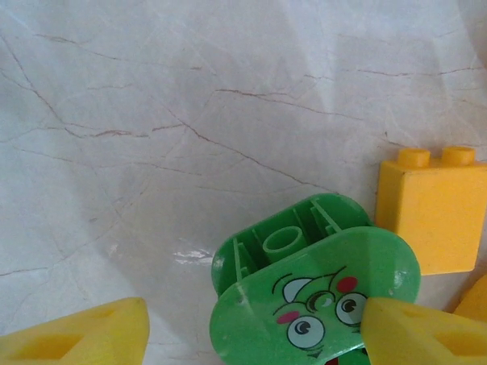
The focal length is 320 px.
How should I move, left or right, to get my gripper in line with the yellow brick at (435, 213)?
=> right
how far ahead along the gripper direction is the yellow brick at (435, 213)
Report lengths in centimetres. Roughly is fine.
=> approximately 2 cm
